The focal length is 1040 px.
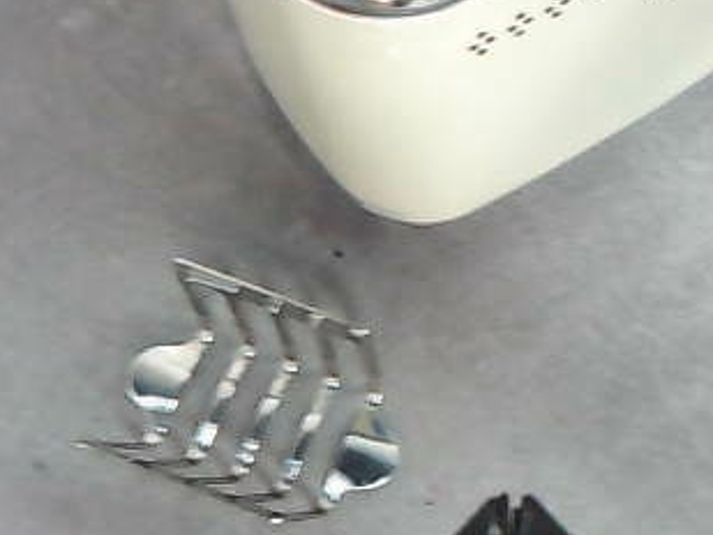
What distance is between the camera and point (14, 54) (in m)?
0.520

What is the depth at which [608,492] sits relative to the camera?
1.344ft

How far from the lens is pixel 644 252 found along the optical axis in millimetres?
444

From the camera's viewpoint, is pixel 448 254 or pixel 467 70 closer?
pixel 467 70

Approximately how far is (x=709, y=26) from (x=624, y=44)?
2.08 inches

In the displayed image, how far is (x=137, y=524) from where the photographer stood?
1.414 feet

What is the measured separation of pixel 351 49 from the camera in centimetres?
31.5

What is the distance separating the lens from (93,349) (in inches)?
18.15

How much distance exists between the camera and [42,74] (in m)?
0.513

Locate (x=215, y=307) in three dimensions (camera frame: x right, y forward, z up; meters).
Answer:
(-0.059, 0.460, -0.018)

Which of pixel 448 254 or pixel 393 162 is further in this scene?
pixel 448 254

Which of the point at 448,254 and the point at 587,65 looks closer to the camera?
the point at 587,65

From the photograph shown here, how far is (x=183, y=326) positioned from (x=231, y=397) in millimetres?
39

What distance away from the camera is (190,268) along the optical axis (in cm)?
46.3

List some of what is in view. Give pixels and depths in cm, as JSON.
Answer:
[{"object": "toaster", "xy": [518, 21], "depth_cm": 31.9}, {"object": "rack", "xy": [257, 423], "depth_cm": 44.0}]

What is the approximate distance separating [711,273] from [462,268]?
108 millimetres

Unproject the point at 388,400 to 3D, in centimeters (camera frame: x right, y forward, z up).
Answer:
(1.3, 43.7, -5.5)
